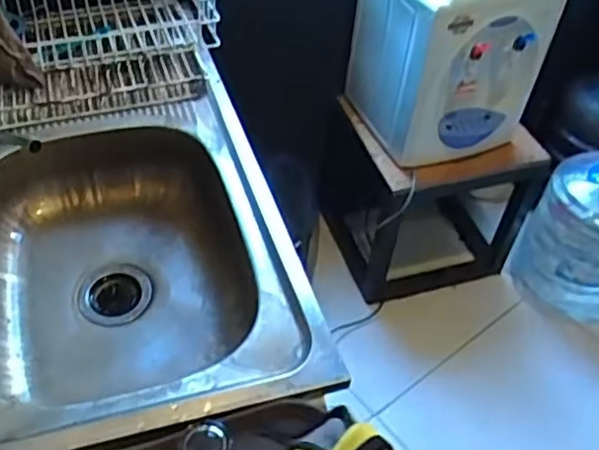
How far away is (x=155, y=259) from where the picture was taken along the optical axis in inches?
39.62

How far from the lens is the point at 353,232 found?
1839 mm

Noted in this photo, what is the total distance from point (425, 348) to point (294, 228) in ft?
1.515

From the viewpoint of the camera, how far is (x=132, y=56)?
43.91 inches

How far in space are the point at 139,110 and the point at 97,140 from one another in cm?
8.7

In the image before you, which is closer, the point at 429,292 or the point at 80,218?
the point at 80,218

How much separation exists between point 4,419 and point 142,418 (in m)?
0.157

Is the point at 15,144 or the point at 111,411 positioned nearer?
the point at 111,411

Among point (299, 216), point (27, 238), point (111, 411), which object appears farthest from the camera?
point (299, 216)

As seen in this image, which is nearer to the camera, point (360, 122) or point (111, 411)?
point (111, 411)

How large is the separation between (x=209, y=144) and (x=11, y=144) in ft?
0.982

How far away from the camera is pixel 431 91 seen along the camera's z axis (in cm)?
139.1

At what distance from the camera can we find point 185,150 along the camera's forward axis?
1.058 m

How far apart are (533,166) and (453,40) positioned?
434 mm

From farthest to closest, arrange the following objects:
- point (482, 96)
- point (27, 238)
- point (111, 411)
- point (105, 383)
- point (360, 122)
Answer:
point (360, 122) > point (482, 96) > point (27, 238) > point (105, 383) > point (111, 411)

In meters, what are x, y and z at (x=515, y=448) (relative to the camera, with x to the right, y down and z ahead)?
(0.518, 0.538, 1.670)

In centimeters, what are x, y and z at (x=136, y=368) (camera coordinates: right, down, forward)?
(-22.7, 19.9, 89.8)

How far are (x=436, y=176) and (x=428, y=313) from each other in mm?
460

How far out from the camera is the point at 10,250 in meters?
0.988

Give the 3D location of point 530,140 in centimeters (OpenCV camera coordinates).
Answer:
(53.6, -19.9, 156.9)

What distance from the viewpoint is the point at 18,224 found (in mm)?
1015

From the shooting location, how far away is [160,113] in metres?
1.055

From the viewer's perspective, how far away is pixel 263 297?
83.1 centimetres
